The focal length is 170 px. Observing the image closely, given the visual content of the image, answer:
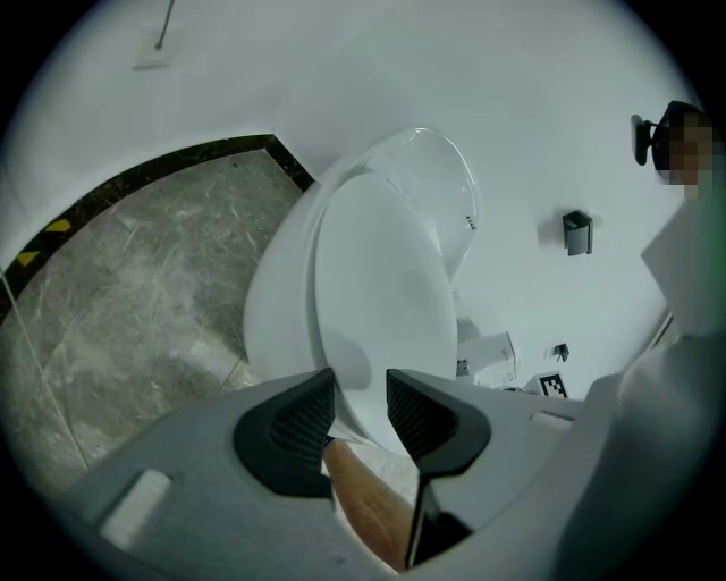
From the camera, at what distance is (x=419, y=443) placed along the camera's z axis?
0.072 meters

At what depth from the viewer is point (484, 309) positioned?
929mm

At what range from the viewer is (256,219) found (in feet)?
1.829

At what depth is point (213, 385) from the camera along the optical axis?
12.50 inches

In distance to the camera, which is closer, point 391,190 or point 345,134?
point 391,190

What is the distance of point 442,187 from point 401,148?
0.497ft

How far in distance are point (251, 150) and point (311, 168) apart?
0.314 meters

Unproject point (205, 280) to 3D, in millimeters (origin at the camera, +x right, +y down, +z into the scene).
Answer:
(-434, -19, 381)

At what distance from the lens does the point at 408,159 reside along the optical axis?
0.317m

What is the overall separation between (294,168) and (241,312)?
0.717 m

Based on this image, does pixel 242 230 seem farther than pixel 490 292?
No

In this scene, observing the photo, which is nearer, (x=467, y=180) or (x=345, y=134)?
(x=467, y=180)

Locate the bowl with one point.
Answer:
(271,323)

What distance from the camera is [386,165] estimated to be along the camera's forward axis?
0.307m

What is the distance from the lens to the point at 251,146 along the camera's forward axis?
0.574 m

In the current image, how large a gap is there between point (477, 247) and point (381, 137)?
27.18 inches

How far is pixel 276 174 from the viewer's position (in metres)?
0.687

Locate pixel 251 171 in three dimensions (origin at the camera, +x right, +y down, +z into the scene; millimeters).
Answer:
(-480, -506, 585)
